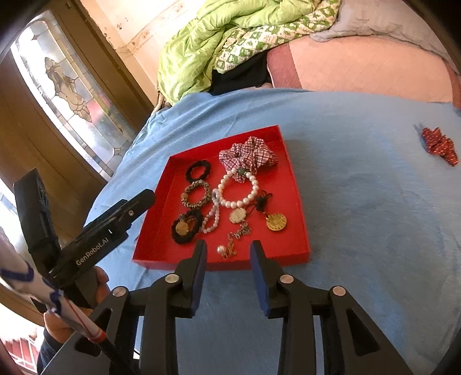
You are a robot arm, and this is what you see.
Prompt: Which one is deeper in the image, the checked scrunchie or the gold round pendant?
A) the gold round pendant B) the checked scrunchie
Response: B)

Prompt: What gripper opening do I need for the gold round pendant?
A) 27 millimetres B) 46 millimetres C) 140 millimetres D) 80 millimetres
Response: A)

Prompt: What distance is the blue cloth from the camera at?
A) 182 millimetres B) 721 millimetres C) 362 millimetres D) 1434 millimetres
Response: A)

